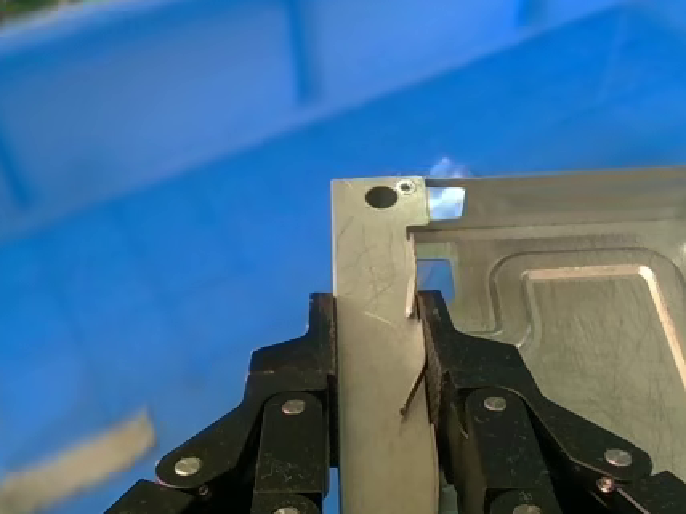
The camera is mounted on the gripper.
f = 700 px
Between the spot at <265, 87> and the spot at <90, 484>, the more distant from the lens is the spot at <265, 87>.
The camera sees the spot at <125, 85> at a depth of 276 mm.
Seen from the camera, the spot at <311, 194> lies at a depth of 295 mm.
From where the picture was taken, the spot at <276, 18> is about 287 mm away.
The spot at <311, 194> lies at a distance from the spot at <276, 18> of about 72 mm.
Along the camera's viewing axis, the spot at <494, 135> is 312 mm out.
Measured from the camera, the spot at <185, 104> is 294 mm away.
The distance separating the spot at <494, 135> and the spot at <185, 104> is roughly 134 mm.
